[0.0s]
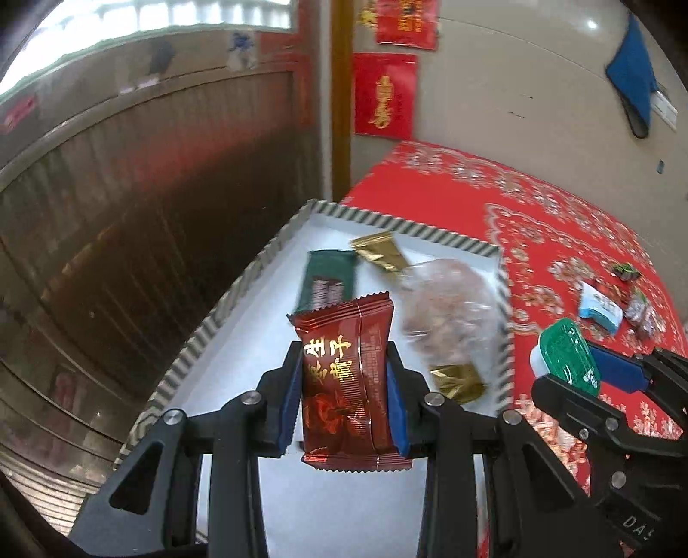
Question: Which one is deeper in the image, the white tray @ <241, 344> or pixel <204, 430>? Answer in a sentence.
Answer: The more distant is the white tray @ <241, 344>.

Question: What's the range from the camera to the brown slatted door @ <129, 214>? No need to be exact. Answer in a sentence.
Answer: I'd say 25 centimetres.

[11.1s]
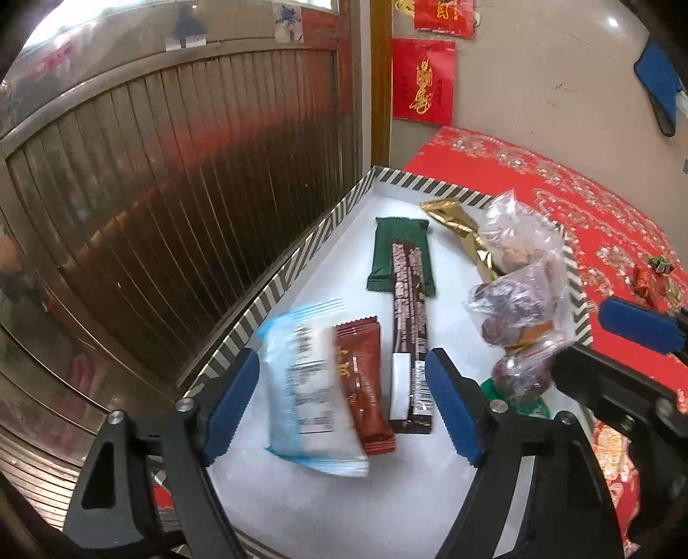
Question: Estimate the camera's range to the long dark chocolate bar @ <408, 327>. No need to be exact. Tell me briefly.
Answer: Looks like 16 centimetres.

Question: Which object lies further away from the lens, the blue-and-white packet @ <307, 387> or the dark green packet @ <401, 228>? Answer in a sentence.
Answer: It's the dark green packet.

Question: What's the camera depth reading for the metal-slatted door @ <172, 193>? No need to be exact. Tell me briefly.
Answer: About 26 centimetres from the camera.

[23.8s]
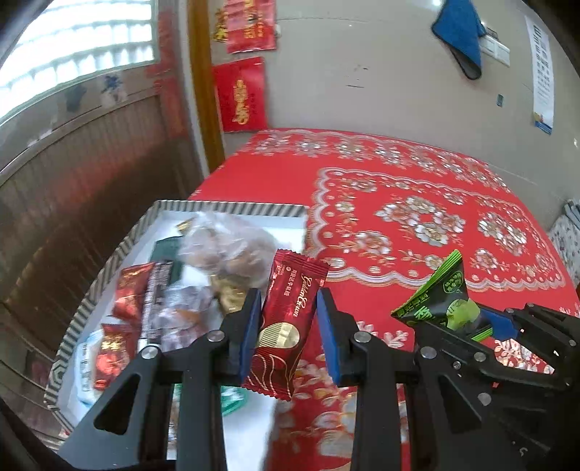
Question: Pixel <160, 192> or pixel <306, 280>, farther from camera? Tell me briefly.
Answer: pixel <160, 192>

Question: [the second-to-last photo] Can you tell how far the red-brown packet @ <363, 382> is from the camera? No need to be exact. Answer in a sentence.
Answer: It's 13 centimetres away.

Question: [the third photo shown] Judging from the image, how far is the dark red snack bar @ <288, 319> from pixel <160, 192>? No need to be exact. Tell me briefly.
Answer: Around 58 centimetres, point to point.

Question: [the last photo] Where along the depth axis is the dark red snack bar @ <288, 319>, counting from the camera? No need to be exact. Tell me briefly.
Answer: 11 centimetres, roughly.

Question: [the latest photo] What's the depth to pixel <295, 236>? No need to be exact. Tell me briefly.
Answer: Maybe 27 centimetres.

